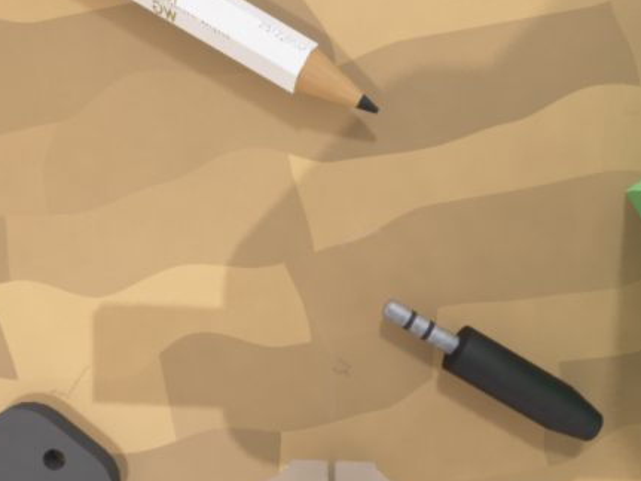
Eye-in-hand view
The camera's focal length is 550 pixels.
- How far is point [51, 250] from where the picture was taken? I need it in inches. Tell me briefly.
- I'd say 4 in.
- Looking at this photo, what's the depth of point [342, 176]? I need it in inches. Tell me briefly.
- Estimated at 4 in.
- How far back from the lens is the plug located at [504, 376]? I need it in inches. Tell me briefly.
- It's 3 in away.
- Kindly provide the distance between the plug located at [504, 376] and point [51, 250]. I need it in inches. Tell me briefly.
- About 3 in apart.
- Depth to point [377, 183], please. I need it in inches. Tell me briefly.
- Roughly 4 in from the viewpoint.
